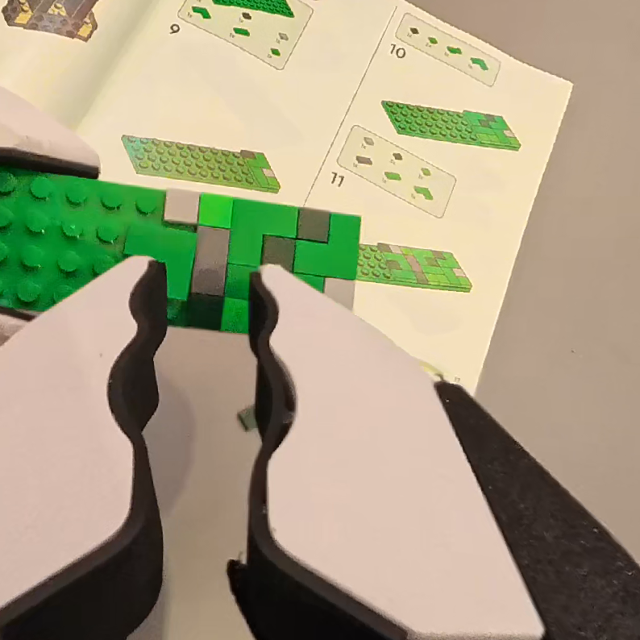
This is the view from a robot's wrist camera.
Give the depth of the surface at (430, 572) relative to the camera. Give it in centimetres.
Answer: 7.1 centimetres
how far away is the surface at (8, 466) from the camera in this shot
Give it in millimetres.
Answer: 74 millimetres
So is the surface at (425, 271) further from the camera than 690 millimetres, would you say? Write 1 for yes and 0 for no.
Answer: 0
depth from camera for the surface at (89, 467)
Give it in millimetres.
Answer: 76 millimetres
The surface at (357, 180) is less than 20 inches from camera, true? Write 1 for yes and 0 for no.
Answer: 1
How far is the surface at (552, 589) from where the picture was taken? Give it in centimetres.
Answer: 7.2 centimetres
